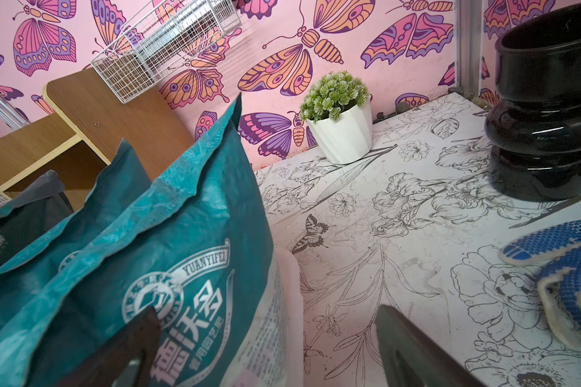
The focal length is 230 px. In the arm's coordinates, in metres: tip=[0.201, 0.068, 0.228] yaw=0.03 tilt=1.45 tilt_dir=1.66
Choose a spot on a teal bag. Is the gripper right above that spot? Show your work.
Teal bag: at (26, 274)
Spot straight below the gripper: below the picture
Error right in the picture ≈ -0.131 m
Error up in the picture ≈ 0.031 m
Picture right, in the arm's axes = (cos(yaw), sin(yaw)) = (cos(0.03), sin(0.03)) = (1.000, 0.030)
Picture up, in the arm's axes = (-sin(yaw), cos(yaw)) = (-0.030, 1.000)
Move = error right · picture right + error up · picture up = -0.131 · (1.000, 0.030) + 0.031 · (-0.030, 1.000) = (-0.132, 0.027) m
New position = tip + move = (0.201, 0.068) + (-0.132, 0.027) = (0.069, 0.095) m
Distance to move = √((-0.132)² + 0.027²) = 0.135 m
Lined up (within 0.02 m)? 0.135 ≥ 0.02, so no
